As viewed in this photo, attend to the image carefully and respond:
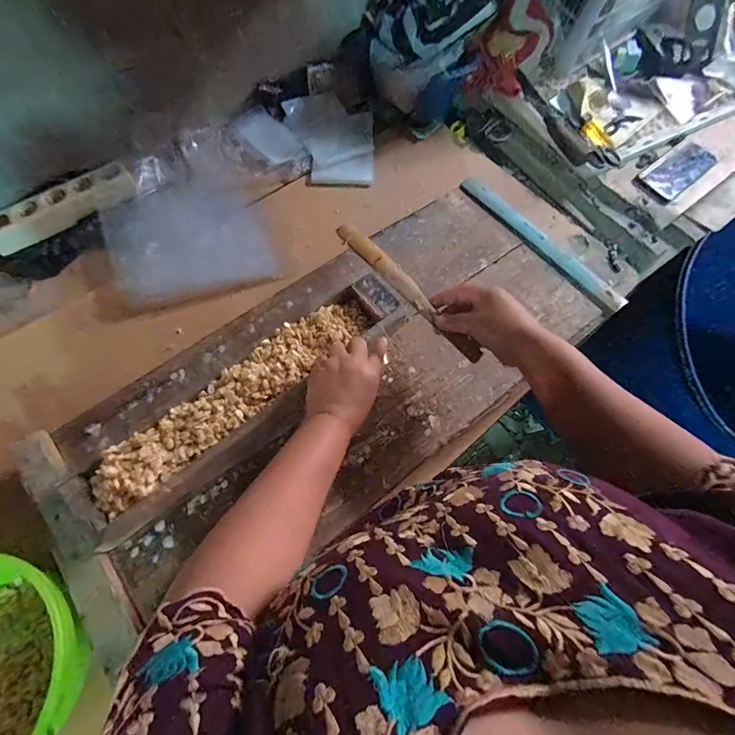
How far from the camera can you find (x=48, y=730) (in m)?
0.31

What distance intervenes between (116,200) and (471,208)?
58.0 cm

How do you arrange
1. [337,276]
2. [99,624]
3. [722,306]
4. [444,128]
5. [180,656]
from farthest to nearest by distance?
[722,306]
[444,128]
[337,276]
[99,624]
[180,656]

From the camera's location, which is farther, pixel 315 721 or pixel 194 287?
pixel 194 287

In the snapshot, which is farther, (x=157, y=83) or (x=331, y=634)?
(x=157, y=83)

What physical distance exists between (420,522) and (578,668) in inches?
4.14

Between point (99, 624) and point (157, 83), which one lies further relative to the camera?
point (157, 83)

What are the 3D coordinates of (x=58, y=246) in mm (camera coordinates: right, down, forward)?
(-490, -192, 618)

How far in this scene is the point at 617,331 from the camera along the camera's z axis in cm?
81.8

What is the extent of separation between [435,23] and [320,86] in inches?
9.28

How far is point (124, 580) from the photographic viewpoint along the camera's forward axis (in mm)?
397

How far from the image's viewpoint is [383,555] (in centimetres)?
22.1

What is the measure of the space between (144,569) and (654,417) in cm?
51.8

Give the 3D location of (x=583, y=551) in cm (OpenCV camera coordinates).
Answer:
(11.0, 9.4, 19.9)

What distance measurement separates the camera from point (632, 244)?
0.68 metres

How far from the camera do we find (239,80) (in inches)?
28.12

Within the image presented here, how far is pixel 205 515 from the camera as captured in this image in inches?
17.16

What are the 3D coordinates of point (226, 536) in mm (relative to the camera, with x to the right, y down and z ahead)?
(-107, 128, 295)

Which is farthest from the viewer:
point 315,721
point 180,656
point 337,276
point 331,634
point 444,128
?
point 444,128

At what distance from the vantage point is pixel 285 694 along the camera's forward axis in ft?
0.59

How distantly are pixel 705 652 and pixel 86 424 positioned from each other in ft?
1.86

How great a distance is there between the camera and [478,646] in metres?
0.17

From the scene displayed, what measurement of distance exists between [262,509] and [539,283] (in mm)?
493
